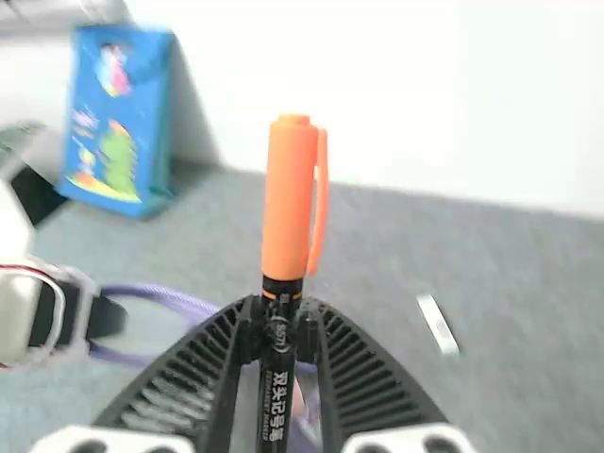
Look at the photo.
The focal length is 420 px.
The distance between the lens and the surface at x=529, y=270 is 44.1 centimeters.
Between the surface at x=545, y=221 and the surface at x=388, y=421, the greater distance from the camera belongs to the surface at x=545, y=221.
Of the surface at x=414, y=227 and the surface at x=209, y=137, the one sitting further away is the surface at x=209, y=137.
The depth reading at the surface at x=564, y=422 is 32.8 centimeters.
